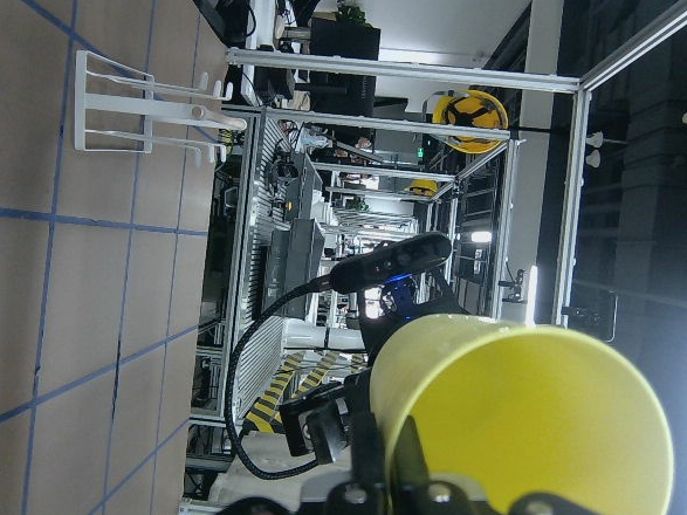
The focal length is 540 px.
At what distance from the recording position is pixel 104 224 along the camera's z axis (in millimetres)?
835

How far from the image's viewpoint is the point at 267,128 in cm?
196.8

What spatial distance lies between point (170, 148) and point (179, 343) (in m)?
0.459

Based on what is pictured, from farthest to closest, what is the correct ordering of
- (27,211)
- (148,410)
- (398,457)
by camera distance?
(148,410) > (27,211) > (398,457)

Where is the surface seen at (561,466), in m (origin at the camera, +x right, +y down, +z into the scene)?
(0.077, 0.074, 0.193)

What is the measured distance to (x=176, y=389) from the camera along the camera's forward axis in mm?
1268

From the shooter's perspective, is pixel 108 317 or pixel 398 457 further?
pixel 108 317

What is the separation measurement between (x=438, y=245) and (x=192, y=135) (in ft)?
3.149

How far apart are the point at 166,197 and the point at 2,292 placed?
1.645ft

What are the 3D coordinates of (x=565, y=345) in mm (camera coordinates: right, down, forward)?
(72, 29, 176)

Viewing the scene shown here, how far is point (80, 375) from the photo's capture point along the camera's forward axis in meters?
0.809

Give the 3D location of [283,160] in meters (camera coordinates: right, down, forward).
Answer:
(-0.245, -0.396, 2.222)

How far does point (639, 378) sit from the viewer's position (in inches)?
6.45

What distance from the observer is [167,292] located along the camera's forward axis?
3.768 ft

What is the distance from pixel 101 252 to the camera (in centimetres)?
83.2

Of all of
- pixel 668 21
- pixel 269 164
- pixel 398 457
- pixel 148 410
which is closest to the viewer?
pixel 398 457

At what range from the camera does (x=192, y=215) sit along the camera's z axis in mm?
1253

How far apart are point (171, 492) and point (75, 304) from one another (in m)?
0.731

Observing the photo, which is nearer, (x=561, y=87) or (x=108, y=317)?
(x=108, y=317)

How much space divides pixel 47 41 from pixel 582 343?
27.37 inches

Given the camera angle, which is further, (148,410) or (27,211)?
(148,410)

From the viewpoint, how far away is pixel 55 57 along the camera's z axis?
658 millimetres

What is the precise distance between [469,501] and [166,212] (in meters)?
1.062
